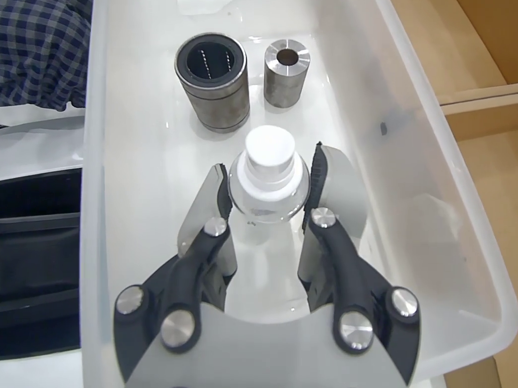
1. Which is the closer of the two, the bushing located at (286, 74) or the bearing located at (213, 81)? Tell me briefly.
the bearing
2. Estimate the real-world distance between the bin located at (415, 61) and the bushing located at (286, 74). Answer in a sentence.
They're about 3.7 inches apart.
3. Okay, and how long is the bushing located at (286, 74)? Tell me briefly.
Roughly 2.4 inches at its longest.
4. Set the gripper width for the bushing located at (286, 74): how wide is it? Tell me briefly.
1.4 inches wide.
